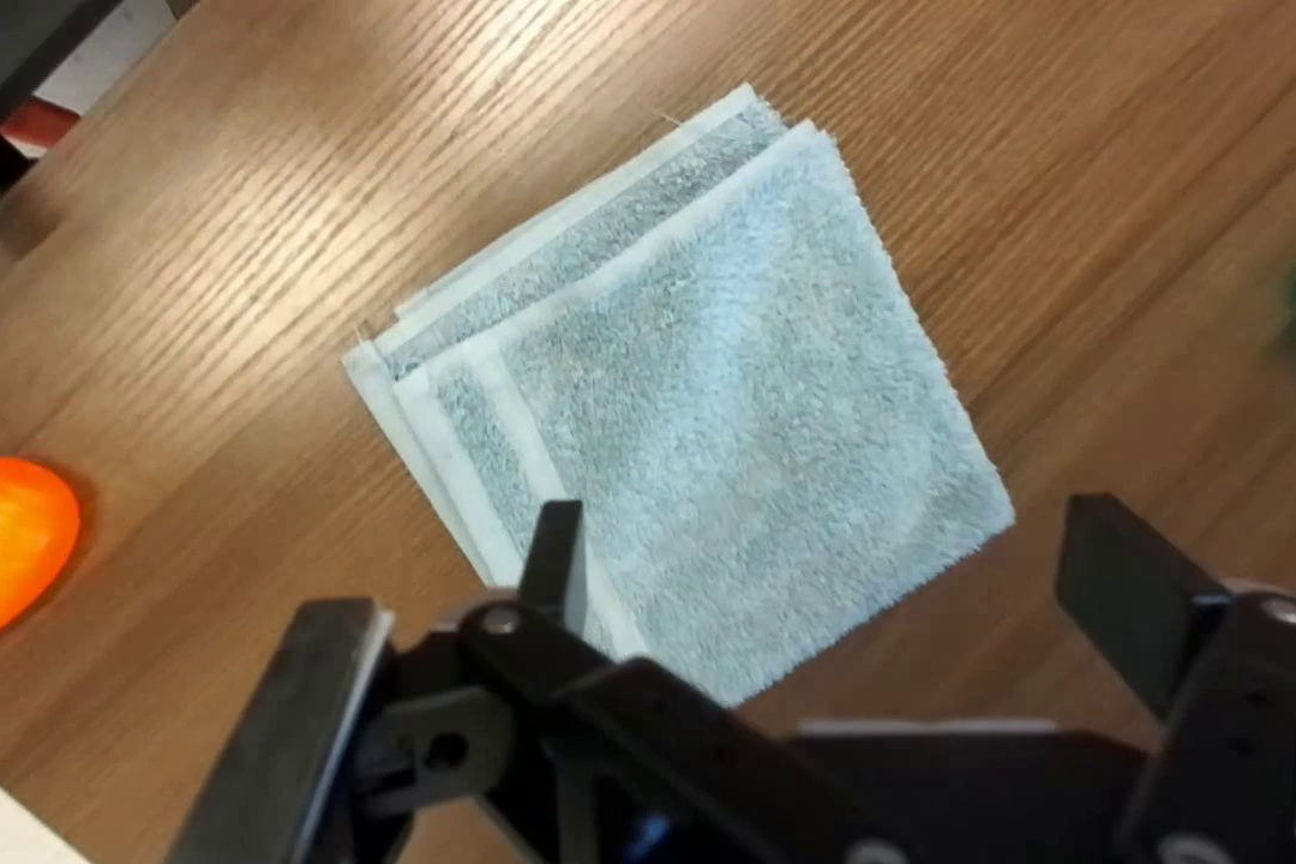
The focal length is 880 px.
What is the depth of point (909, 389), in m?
0.33
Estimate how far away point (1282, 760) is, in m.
0.08
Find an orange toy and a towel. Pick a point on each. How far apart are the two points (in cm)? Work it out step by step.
Orange toy: pixel (5, 517), depth ≈ 29.8 cm
Towel: pixel (709, 391), depth ≈ 32.5 cm
Gap in the image plane ≈ 24.3 cm
Depth gap = 32.5 - 29.8 = 2.7 cm
Total distance = √(gap in the image plane² + depth gap²) = √(24.3² + 2.7²) = 24.4 cm
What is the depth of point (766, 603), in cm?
33.4
